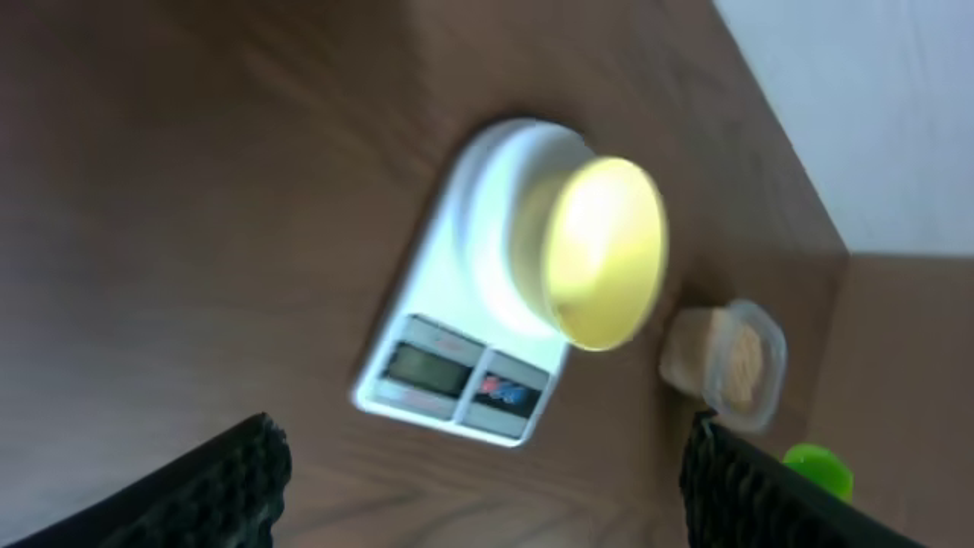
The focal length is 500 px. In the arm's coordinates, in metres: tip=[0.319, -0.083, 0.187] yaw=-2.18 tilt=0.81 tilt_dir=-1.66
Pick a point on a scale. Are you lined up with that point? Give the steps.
Scale: pixel (464, 360)
Spot straight below the gripper: (216, 313)
Gap right in the picture ≈ 0.138 m
Gap up in the picture ≈ -0.041 m
Picture right, in the arm's axes = (cos(yaw), sin(yaw)) = (cos(-2.18), sin(-2.18)) = (-0.572, -0.820)
Picture up, in the arm's axes = (-sin(yaw), cos(yaw)) = (0.820, -0.572)
Move = gap right × picture right + gap up × picture up = 0.138 × (-0.572, -0.820) + (-0.041) × (0.820, -0.572) = (-0.113, -0.090) m
New position = tip + move = (0.319, -0.083) + (-0.113, -0.090) = (0.206, -0.173) m
Length of the move = √((-0.113)² + (-0.090)²) = 0.144 m
Lined up (within 0.02 m)? 0.144 ≥ 0.02, so no
